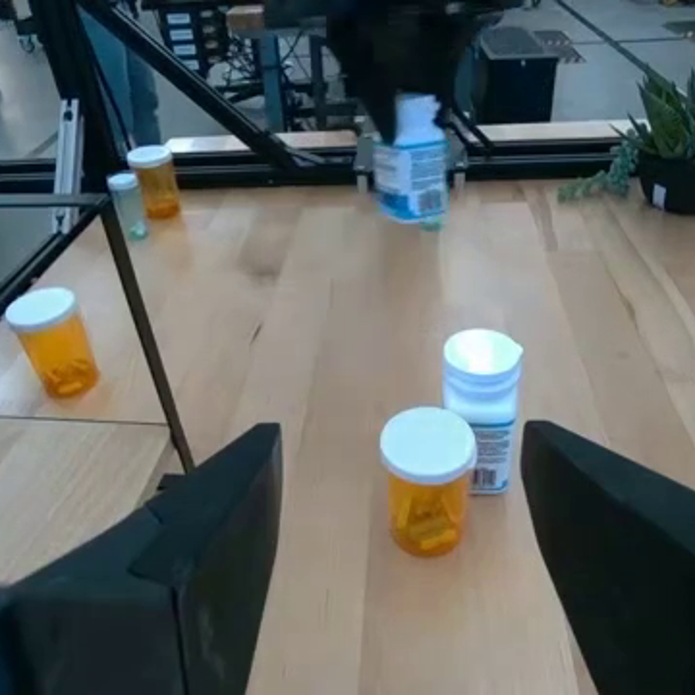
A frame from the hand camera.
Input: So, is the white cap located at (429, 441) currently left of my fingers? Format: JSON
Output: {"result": false}
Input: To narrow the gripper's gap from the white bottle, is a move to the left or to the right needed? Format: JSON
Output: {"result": "right"}
